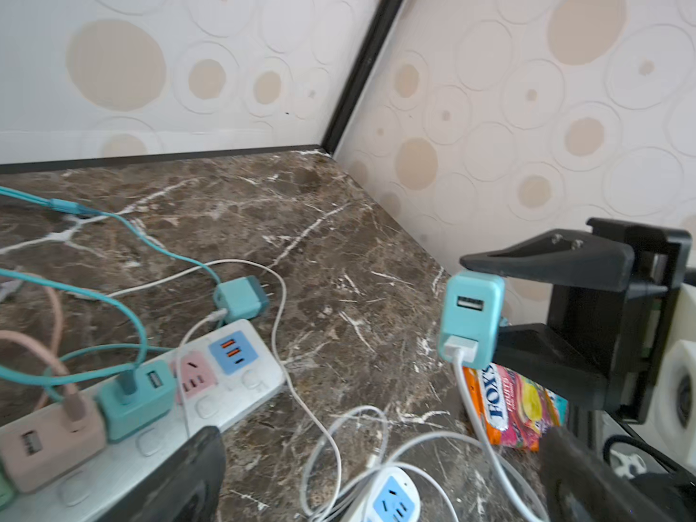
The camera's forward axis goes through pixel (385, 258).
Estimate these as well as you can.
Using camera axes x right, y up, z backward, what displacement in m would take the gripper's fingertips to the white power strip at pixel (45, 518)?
[-0.201, -0.092, -0.096]

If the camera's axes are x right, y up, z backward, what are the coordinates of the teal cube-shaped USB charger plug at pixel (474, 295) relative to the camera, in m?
[0.042, -0.015, -0.148]

